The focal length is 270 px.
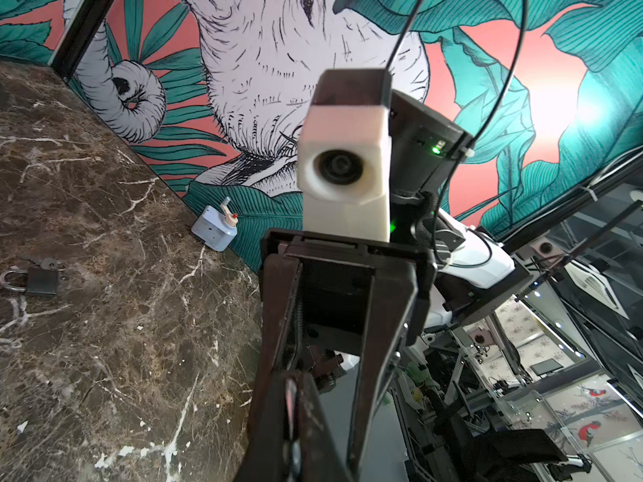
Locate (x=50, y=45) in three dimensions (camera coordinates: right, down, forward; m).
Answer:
(-0.584, -0.396, 0.503)

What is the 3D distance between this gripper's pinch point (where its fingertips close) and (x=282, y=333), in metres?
0.03

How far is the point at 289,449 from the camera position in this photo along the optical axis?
0.07m

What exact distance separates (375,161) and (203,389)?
0.43 m

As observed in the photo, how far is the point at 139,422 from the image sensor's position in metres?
0.30

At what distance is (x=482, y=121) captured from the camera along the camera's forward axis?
635mm

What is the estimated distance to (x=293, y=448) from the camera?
0.220 feet

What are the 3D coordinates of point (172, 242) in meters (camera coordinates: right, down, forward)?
(-0.301, 0.003, 0.513)

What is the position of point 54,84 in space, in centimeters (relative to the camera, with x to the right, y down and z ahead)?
(-54.5, -29.9, 47.9)

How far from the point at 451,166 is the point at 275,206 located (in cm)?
54.7

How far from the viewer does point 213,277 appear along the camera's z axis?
1.833ft

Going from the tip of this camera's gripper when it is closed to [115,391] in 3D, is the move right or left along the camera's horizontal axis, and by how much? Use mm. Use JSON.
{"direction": "left", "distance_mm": 233}

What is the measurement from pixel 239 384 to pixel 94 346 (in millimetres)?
233

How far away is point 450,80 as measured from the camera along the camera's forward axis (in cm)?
59.9

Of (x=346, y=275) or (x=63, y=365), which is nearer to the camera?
(x=346, y=275)

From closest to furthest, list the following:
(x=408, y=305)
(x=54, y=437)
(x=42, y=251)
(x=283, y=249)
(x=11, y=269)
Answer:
(x=408, y=305) < (x=283, y=249) < (x=54, y=437) < (x=11, y=269) < (x=42, y=251)

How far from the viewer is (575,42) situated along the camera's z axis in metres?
0.57

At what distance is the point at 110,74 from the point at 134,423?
2.263 feet

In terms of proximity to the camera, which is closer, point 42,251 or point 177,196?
point 42,251

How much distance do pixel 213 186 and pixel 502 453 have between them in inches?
104.18

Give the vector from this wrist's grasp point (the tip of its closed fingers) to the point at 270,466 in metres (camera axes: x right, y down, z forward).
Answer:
(0.002, -0.003, -0.036)

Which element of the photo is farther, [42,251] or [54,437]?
[42,251]

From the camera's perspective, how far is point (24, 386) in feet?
0.77

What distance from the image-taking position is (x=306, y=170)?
10.6 cm

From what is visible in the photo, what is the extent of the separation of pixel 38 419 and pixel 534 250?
942mm

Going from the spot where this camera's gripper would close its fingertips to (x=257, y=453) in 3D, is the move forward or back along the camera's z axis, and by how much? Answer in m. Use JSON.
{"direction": "back", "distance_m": 0.033}

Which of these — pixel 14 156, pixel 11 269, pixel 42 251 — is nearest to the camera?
pixel 11 269
